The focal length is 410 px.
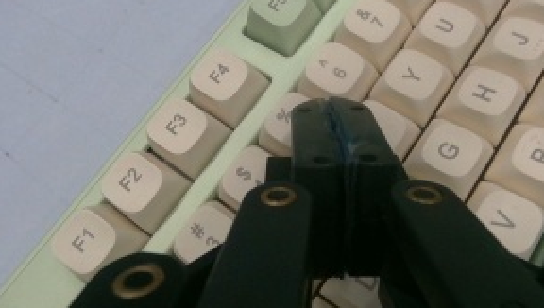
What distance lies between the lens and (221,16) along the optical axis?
182mm

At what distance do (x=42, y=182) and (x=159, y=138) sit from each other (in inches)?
3.39

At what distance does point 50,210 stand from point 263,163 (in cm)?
10.5

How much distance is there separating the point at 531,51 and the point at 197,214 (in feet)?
0.319

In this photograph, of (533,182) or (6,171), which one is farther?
(6,171)

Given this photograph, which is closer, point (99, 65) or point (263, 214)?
point (263, 214)

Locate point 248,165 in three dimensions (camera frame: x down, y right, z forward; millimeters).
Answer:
(3, -6, 107)

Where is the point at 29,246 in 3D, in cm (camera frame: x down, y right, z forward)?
(3.5, -9.1, 16.1)

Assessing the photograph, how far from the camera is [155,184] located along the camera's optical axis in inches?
4.37

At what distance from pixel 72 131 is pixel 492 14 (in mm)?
164

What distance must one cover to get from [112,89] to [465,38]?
142 millimetres

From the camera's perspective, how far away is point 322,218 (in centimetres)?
8.2

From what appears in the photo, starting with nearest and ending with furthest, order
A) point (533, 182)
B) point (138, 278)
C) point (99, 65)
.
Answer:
point (138, 278) → point (533, 182) → point (99, 65)

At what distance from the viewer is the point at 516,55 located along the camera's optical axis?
10.3 centimetres

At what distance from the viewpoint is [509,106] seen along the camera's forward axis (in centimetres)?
9.9

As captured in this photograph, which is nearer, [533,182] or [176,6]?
[533,182]

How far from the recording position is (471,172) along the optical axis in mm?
95

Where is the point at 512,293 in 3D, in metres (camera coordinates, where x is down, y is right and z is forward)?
(0.018, 0.032, 0.050)

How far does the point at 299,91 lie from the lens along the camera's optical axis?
11.5 cm

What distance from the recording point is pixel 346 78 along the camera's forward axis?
111mm

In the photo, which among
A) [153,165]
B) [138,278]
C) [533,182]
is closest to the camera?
[138,278]

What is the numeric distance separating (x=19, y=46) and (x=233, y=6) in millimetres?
111

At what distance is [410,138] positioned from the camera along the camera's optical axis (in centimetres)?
10.4
